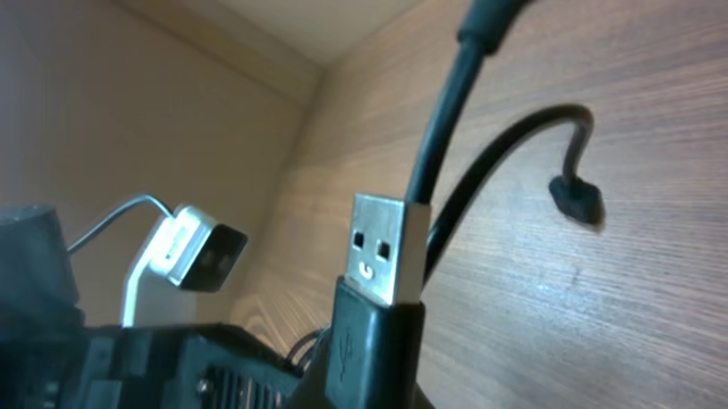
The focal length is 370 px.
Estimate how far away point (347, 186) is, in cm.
56.2
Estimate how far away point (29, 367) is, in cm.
18.3
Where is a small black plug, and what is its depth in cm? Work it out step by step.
Position in the image: (577, 197)
Edge pixels: (550, 188), (603, 210)
Size in the image = sqrt((603 - 550)**2 + (210 - 188)**2) = 57 px
True size ~ 4.0 cm
Distance = focal length * true size / size in the image = 370 * 4.0 / 57 = 26.0 cm
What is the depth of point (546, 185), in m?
0.282
